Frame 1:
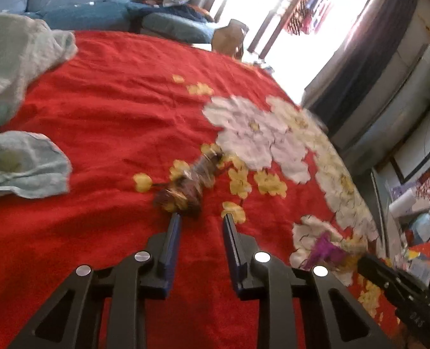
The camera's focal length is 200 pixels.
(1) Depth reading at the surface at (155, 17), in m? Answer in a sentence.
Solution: Along the camera's viewing axis, the surface at (155, 17) is 1.28 metres out.
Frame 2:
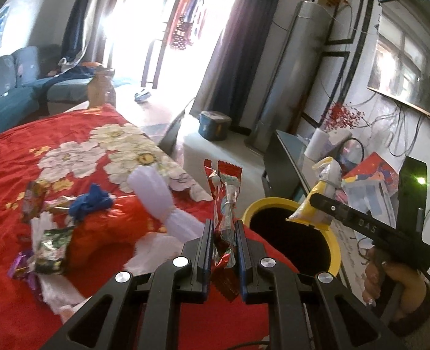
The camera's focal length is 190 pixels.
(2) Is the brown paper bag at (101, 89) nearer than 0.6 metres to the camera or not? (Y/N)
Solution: N
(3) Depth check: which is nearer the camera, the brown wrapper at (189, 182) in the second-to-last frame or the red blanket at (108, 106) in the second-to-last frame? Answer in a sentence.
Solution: Between the brown wrapper at (189, 182) in the second-to-last frame and the red blanket at (108, 106) in the second-to-last frame, the lens is nearest to the brown wrapper.
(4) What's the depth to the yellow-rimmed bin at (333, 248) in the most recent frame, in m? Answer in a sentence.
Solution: Relative to the camera, the yellow-rimmed bin at (333, 248) in the most recent frame sits at a depth of 0.39 metres.
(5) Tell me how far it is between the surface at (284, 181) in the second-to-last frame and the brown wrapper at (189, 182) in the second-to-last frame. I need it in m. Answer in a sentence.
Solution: distance from the surface at (284, 181) in the second-to-last frame to the brown wrapper at (189, 182) in the second-to-last frame is roughly 0.12 metres
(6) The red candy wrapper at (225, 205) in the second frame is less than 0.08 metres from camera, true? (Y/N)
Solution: N
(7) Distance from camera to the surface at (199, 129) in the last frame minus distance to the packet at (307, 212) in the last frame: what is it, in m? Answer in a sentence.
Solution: Measured from the camera, the surface at (199, 129) in the last frame sits behind the packet at (307, 212) in the last frame by 1.81 metres.
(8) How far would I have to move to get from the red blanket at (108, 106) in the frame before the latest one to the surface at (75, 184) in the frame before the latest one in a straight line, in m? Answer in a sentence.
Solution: The estimated distance from the surface at (75, 184) in the frame before the latest one to the red blanket at (108, 106) in the frame before the latest one is 0.10 metres.
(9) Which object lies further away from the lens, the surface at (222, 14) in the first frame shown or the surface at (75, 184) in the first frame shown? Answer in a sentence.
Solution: Between the surface at (222, 14) in the first frame shown and the surface at (75, 184) in the first frame shown, the one lying at greater depth is the surface at (222, 14) in the first frame shown.
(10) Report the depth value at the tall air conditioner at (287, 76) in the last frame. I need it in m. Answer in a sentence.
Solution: Along the camera's viewing axis, the tall air conditioner at (287, 76) in the last frame is 1.56 metres out.
